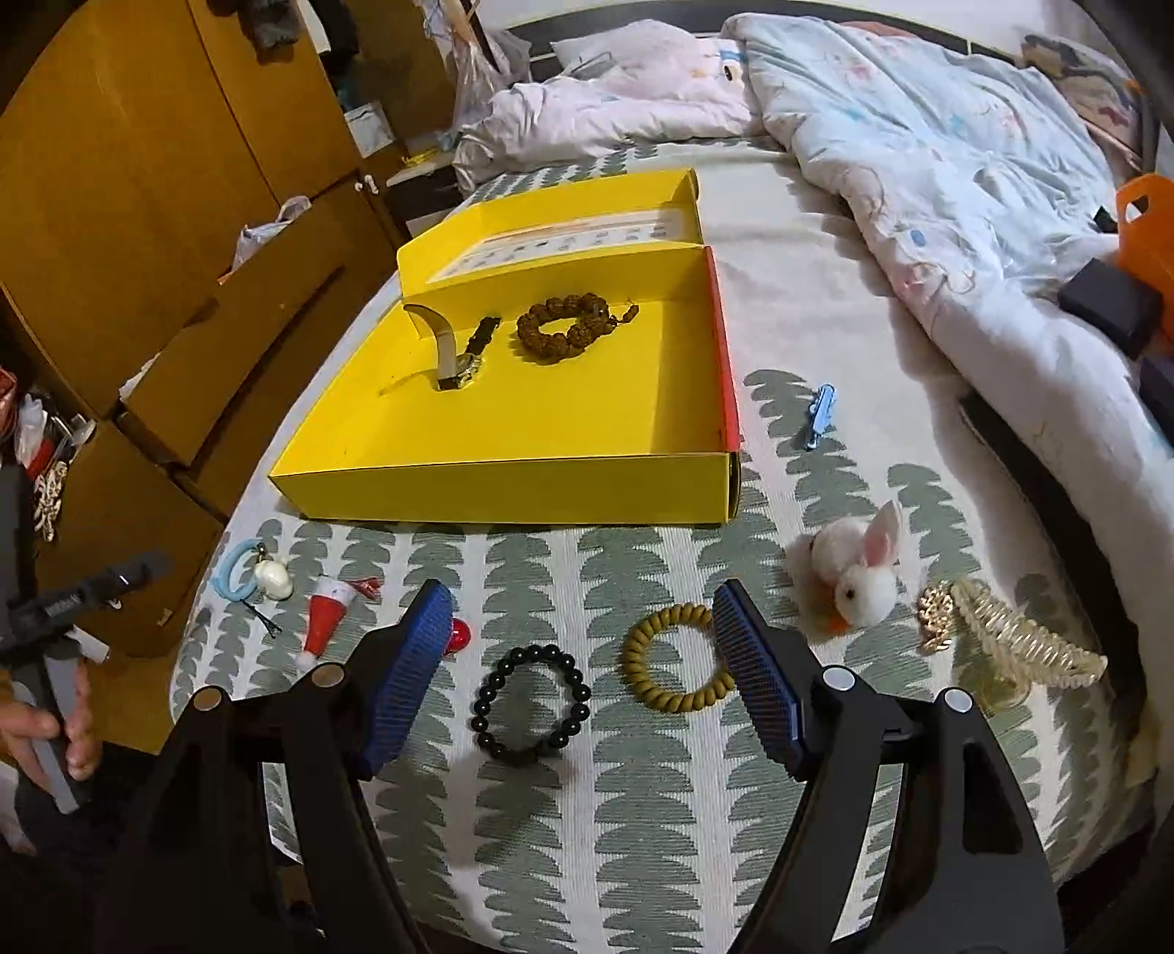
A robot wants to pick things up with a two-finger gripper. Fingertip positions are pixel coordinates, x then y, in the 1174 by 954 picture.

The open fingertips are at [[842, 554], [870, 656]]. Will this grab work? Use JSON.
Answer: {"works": false, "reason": "finger_hits_object"}

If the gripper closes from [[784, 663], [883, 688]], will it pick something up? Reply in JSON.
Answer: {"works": false, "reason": "misses"}

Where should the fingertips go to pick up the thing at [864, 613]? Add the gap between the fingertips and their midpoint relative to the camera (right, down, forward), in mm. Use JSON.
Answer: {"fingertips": [[806, 591], [905, 615]], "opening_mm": 52, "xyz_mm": [126, 60, 173]}

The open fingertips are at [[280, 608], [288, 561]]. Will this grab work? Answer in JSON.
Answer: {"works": true}

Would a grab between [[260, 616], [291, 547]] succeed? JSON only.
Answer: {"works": true}

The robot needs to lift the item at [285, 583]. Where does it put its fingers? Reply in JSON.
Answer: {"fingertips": [[267, 610], [294, 557]]}

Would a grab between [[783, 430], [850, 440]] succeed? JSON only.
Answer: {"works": true}

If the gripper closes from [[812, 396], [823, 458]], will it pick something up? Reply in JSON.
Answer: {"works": false, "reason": "slips"}

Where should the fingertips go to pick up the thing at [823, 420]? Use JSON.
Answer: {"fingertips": [[785, 415], [851, 431]]}

